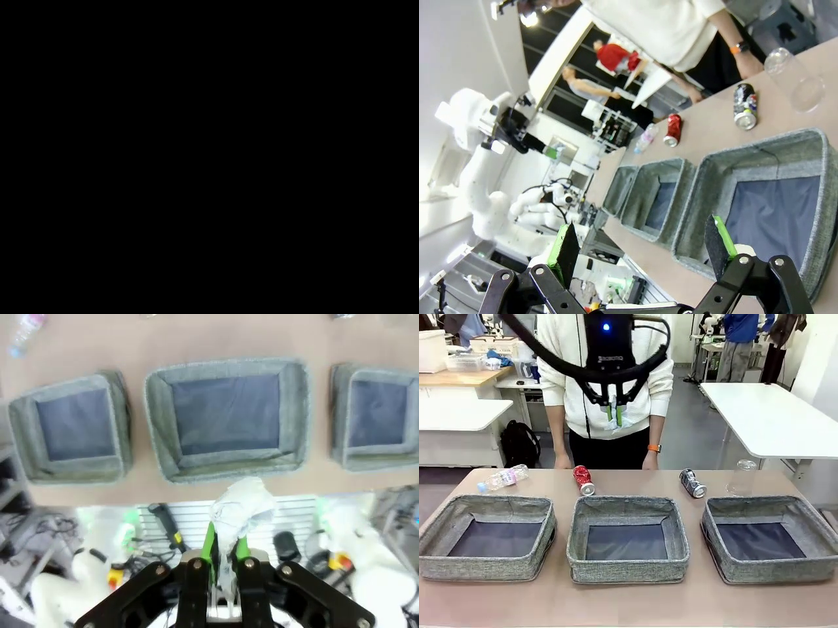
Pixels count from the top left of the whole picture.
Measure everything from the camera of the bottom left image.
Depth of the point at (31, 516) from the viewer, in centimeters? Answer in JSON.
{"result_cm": 143.3}
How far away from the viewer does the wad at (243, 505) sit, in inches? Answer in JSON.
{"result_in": 5.2}
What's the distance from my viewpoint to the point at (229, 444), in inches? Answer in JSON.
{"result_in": 19.6}
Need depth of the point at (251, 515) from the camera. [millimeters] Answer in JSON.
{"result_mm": 133}
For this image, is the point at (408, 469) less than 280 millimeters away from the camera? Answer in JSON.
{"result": false}
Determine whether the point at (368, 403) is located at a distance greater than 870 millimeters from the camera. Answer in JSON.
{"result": false}
